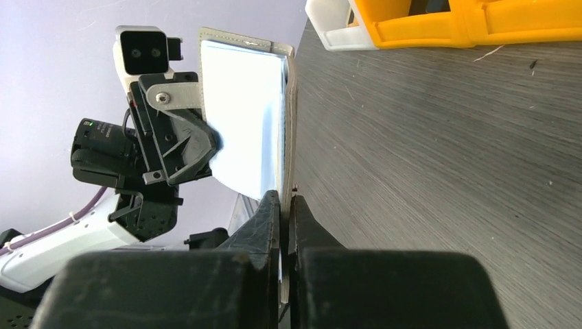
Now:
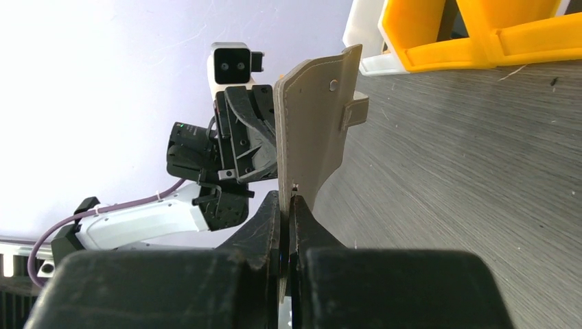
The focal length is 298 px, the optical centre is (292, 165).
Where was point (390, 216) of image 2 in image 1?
[357, 202]
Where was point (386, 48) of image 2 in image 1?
[351, 20]
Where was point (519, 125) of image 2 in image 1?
[496, 110]
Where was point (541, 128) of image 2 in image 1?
[519, 114]
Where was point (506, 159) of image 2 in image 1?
[480, 145]
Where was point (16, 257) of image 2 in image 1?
out of view
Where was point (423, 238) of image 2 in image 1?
[391, 225]
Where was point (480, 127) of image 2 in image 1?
[453, 111]
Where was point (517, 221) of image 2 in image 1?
[492, 211]
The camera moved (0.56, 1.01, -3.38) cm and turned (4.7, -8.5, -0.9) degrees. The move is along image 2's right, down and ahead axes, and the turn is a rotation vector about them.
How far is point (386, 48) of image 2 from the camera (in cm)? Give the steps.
Same point in image 1: (351, 20)
Lens distortion: small
With the camera's turn undone = (351, 20) rotated by (-4.7, 8.5, 0.9) degrees = (398, 45)
Parallax in x = 398 − 386 = 12 px
Pixels from centre = 398 − 292 = 106 px
Depth = (focal length × move right − pixels from centre × move ahead) ÷ parallax = (298 × 0.56 − 106 × (-3.38)) ÷ 12 = (166.88 − (-358.28)) ÷ 12 = 525.16 ÷ 12 = 43.8 cm
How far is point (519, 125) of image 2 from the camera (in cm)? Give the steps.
Same point in image 1: (496, 110)
Lens distortion: small
With the camera's turn undone = (496, 110) rotated by (-4.7, 8.5, 0.9) degrees = (566, 134)
Parallax in x = 566 − 519 = 47 px
Pixels from centre = 566 − 292 = 274 px
Depth = (focal length × move right − pixels from centre × move ahead) ÷ parallax = (298 × 0.56 − 274 × (-3.38)) ÷ 47 = (166.88 − (-926.12)) ÷ 47 = 1093 ÷ 47 = 23.3 cm
